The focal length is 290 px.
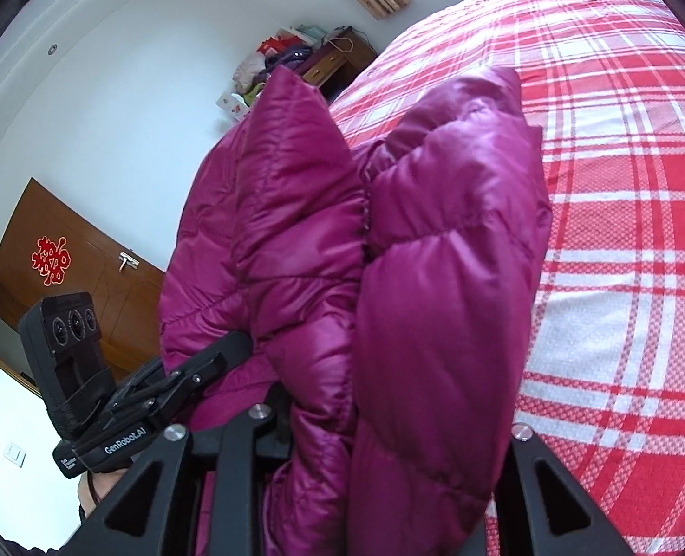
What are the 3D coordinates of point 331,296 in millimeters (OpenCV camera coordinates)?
(-4, 6, 91)

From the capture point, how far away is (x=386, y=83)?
47.7 centimetres

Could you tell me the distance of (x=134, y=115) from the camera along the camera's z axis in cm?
140.2

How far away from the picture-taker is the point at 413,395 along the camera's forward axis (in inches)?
2.72

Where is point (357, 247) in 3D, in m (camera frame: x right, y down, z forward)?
(0.005, -0.010, 0.095)

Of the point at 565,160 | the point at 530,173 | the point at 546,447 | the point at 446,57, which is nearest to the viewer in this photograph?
the point at 546,447

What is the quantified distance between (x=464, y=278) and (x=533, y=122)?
0.565 feet

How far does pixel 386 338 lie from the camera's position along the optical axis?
0.256 ft

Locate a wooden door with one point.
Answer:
(74, 266)

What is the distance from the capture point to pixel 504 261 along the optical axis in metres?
0.064

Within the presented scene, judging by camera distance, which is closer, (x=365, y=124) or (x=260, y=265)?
(x=260, y=265)

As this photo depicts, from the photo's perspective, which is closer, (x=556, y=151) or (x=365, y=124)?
(x=556, y=151)

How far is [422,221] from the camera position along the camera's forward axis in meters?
0.083

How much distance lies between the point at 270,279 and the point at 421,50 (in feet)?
2.161

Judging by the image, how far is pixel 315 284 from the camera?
91mm

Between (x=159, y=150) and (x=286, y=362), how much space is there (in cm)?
219.5

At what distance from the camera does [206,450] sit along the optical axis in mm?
66

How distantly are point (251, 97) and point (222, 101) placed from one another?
0.725 ft
